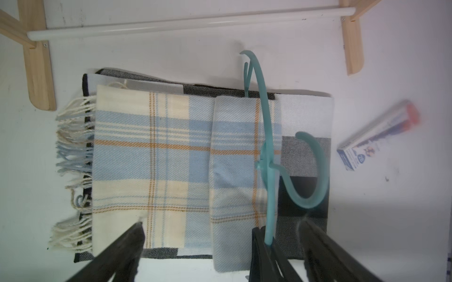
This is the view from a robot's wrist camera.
Figure out whether the plaid scarf at (x=151, y=158) lies left or right of the hand.
A: right B: left
B: left
How much more forward travel do the fingers need to be level with the plaid scarf at (x=151, y=158)?
A: 89 mm B: 28 mm C: 50 mm D: 160 mm
D: 160 mm
